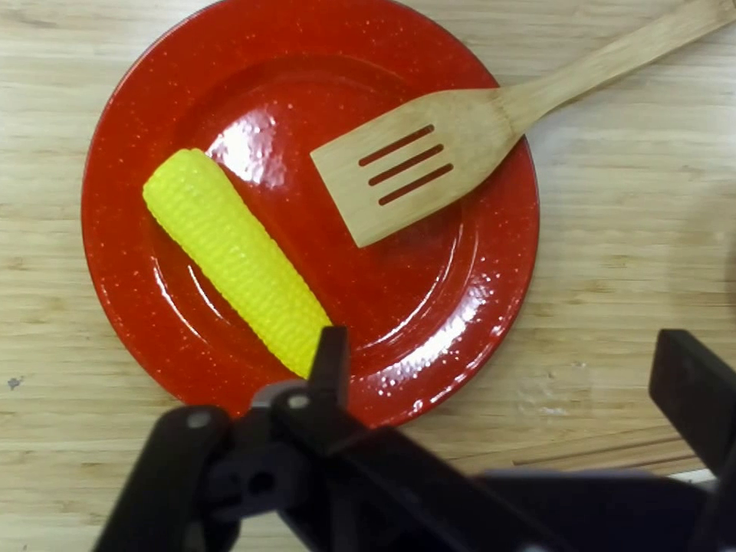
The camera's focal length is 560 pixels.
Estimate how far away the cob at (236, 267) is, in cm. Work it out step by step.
Actual size ≈ 4.0 cm
Opposite edges: (214, 287), (271, 238)
Apparent size = √((271 - 214)² + (287 - 238)²) = 75 px
Distance from the camera = focal length · actual size / apparent size = 560 · 4.0 / 75 = 29.9 cm
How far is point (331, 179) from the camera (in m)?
0.297
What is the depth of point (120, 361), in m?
0.337
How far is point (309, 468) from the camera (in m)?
0.106
